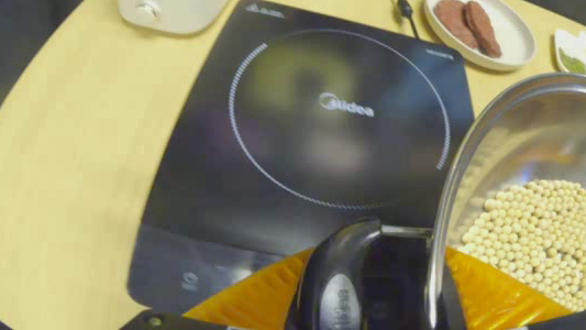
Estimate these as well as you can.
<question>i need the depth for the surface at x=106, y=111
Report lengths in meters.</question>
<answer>0.315</answer>
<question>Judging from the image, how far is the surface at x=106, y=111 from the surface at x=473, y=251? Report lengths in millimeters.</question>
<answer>336</answer>
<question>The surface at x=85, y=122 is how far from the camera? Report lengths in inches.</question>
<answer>12.0</answer>
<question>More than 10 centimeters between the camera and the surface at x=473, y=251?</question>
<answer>yes</answer>
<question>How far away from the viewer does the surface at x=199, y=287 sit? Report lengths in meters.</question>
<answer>0.215</answer>
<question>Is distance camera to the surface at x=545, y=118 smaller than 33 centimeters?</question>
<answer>yes</answer>
